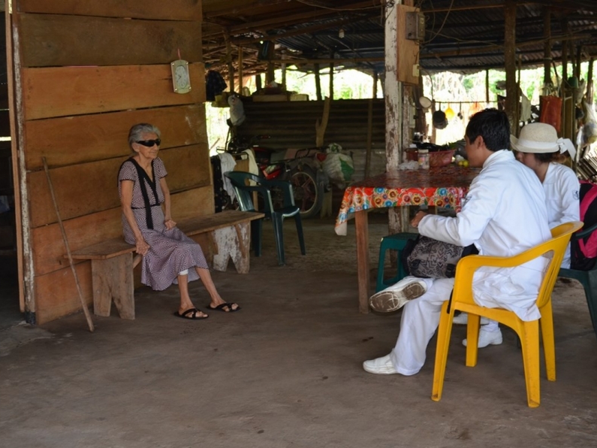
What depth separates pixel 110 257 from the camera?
17.4ft

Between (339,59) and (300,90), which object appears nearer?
(339,59)

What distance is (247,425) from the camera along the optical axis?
3597mm

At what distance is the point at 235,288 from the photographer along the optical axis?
6.37 m

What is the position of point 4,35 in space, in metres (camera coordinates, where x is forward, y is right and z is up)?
(7.97, -3.09, 1.97)

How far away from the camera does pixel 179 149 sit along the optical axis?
6654mm

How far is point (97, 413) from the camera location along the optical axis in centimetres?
379

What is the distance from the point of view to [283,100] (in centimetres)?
1256

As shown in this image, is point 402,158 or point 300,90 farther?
point 300,90

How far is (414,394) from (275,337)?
4.26ft

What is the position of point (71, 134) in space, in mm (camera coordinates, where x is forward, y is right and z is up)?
(5489, -1641, 649)

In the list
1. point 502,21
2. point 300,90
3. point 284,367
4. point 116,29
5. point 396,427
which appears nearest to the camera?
point 396,427

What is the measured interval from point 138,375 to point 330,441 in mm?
1414

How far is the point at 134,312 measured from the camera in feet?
17.9

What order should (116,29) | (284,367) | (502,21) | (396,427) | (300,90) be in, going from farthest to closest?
(300,90) > (502,21) > (116,29) > (284,367) > (396,427)

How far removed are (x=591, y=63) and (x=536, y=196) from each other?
1317 centimetres

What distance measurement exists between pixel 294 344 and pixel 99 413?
1417mm

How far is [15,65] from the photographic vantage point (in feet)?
16.7

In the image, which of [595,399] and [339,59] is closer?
[595,399]

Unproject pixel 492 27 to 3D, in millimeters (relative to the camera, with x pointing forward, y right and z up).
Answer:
(12389, 3185, 3216)

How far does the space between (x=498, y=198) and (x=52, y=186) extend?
318 cm

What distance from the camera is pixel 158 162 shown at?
5.70 meters

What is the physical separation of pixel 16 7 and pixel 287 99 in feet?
25.8
